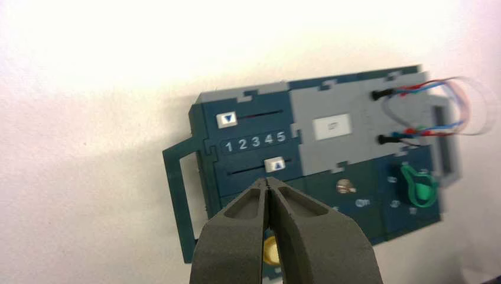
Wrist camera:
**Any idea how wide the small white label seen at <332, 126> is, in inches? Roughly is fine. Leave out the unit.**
1

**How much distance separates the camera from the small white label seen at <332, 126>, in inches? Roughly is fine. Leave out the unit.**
12

